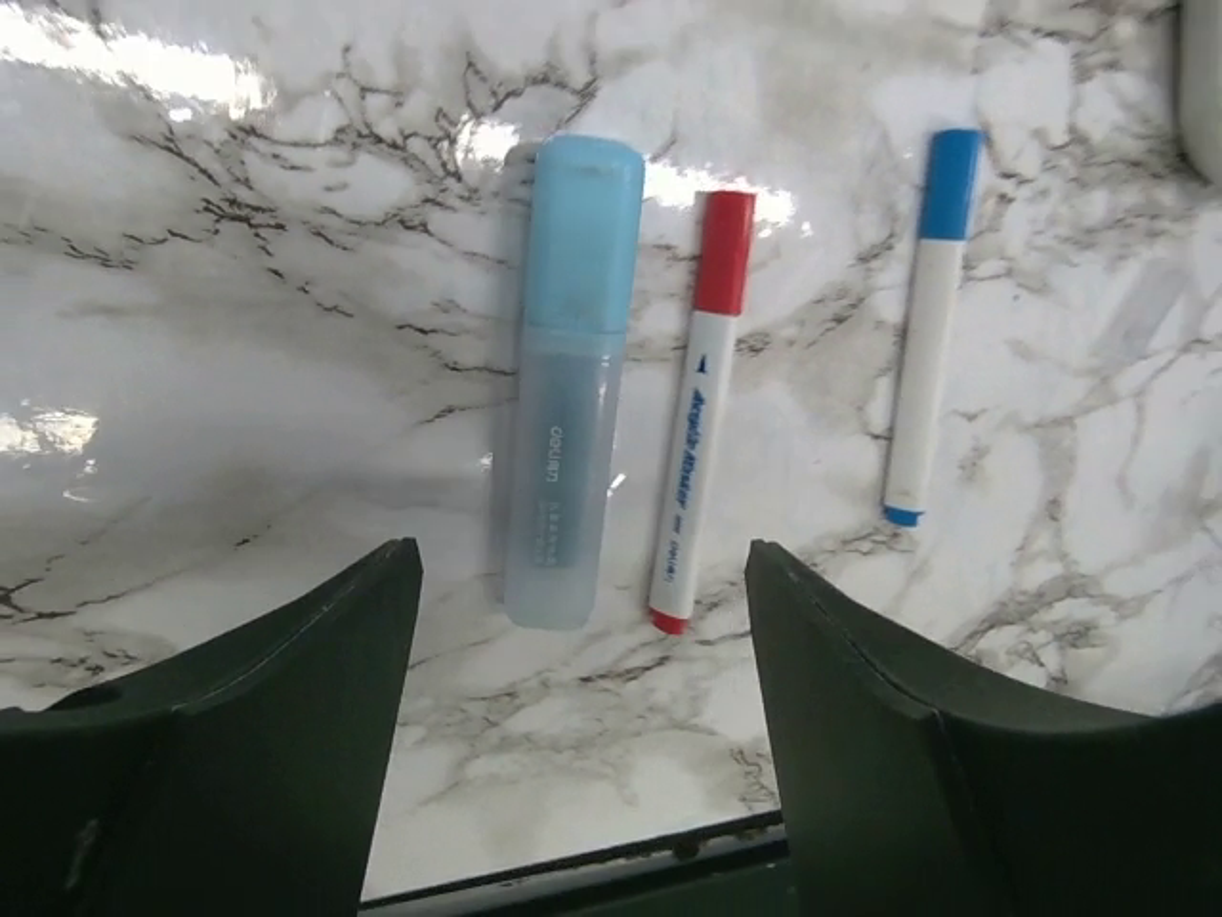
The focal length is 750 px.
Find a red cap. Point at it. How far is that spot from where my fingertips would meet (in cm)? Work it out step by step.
Where the fingertips would meet: at (584, 562), depth ≈ 14.9 cm
Red cap: at (732, 209), depth ≈ 18.7 cm
Ahead = object depth - fingertip depth = 18.7 - 14.9 = 3.8 cm
Right of the fingertips ≈ 3.5 cm
Down from the fingertips ≈ -8.3 cm
Straight-line distance = √(ahead² + right² + down²) = √(3.8² + 3.5² + (-8.3)²) = 9.8 cm
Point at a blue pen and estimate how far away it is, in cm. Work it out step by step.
Location: (957, 148)
Opposite edges: (899, 523), (958, 130)
Size in pixels = √((958 - 899)² + (523 - 130)²) = 397 px
Physical size ≈ 12.1 cm
Distance = focal length × physical size / size in pixels = 750 × 12.1 / 397 = 22.9 cm
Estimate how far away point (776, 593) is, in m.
0.13
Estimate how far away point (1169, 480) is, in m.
0.33
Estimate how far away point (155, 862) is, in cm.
6.6
